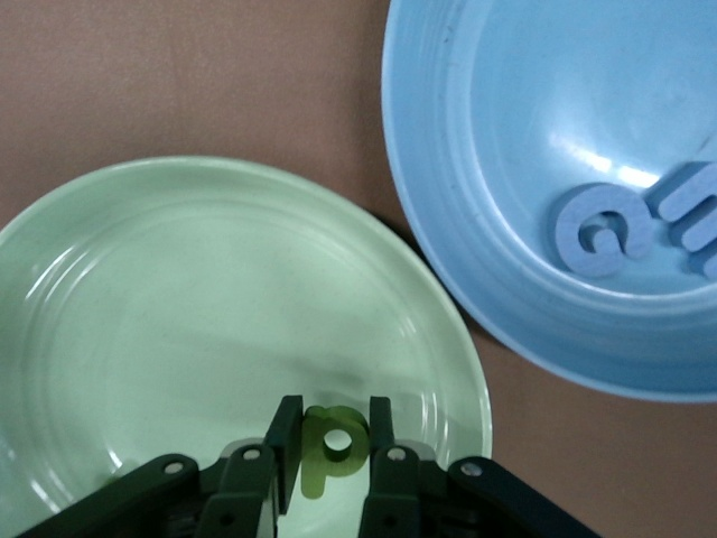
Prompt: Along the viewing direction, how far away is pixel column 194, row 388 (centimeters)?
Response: Approx. 17.3 cm

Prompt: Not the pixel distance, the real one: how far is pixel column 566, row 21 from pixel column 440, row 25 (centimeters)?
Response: Approx. 4.2 cm

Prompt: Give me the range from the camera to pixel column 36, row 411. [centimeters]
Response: Approx. 17.3 cm

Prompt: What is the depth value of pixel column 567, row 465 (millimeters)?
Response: Approx. 176 mm

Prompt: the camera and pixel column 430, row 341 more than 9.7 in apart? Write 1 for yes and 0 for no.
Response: 0

